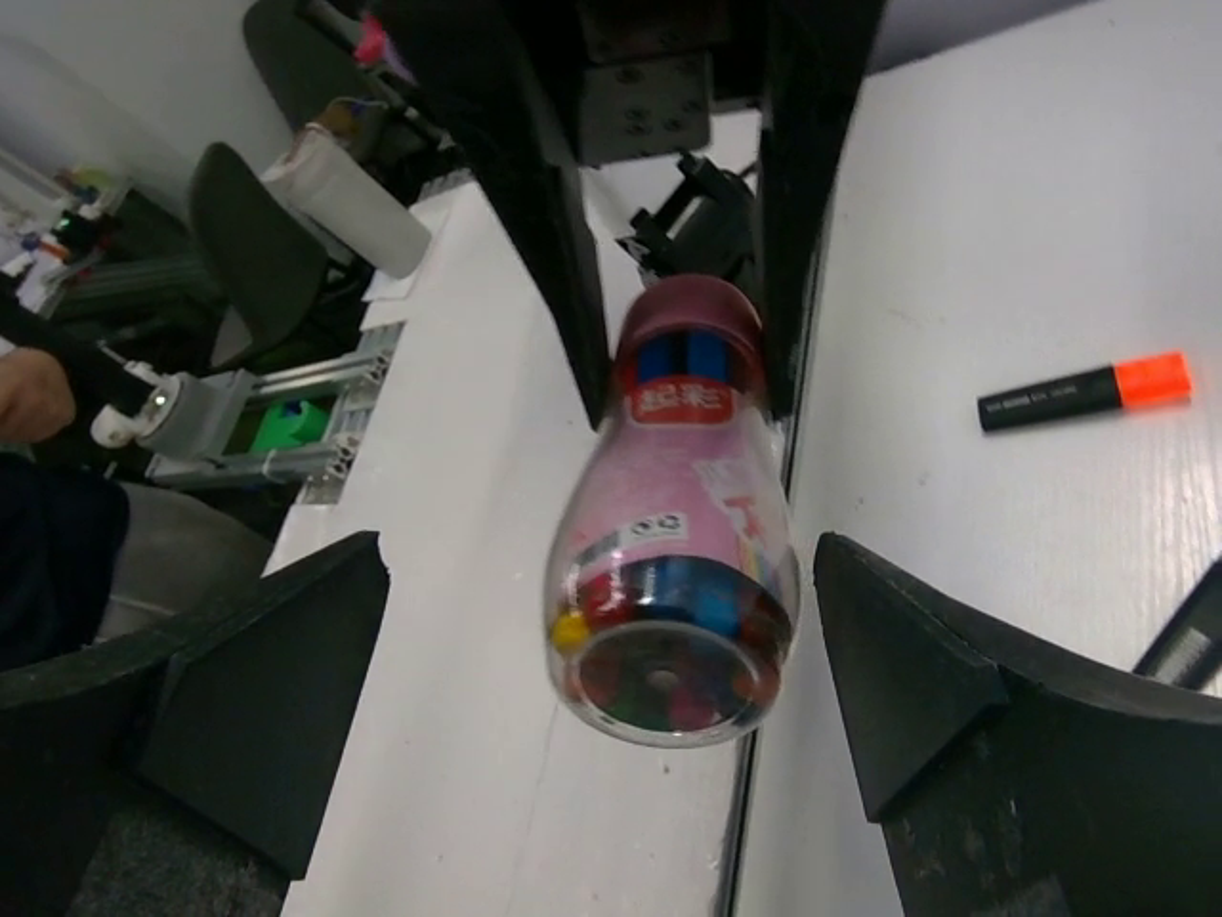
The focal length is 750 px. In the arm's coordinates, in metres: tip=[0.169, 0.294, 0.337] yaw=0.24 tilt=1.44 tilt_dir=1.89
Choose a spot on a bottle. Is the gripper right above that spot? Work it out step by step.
Bottle: at (673, 564)
Spot straight below the gripper: (598, 549)
Offset right in the picture ≈ 0.024 m
Offset up in the picture ≈ -0.014 m
Picture right, in the arm's axes = (cos(yaw), sin(yaw)) = (cos(0.24), sin(0.24)) = (0.971, 0.238)
Picture up, in the arm's axes = (-sin(yaw), cos(yaw)) = (-0.238, 0.971)
Move = offset right · picture right + offset up · picture up = 0.024 · (0.971, 0.238) + (-0.014) · (-0.238, 0.971) = (0.027, -0.008) m
Goal = tip + move = (0.169, 0.294) + (0.027, -0.008) = (0.196, 0.286) m
Length of the move = √(0.027² + (-0.008)²) = 0.028 m
Lined up (within 0.02 m)? 0.028 ≥ 0.02, so no
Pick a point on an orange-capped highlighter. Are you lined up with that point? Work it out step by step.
Orange-capped highlighter: at (1138, 383)
Spot straight below the gripper: (598, 549)
Offset right in the picture ≈ 0.145 m
Offset up in the picture ≈ 0.184 m
Picture right, in the arm's axes = (cos(yaw), sin(yaw)) = (cos(0.24), sin(0.24)) = (0.971, 0.238)
Picture up, in the arm's axes = (-sin(yaw), cos(yaw)) = (-0.238, 0.971)
Move = offset right · picture right + offset up · picture up = 0.145 · (0.971, 0.238) + 0.184 · (-0.238, 0.971) = (0.097, 0.213) m
Goal = tip + move = (0.169, 0.294) + (0.097, 0.213) = (0.266, 0.507) m
Length of the move = √(0.097² + 0.213²) = 0.234 m
Lined up (within 0.02 m)? 0.234 ≥ 0.02, so no
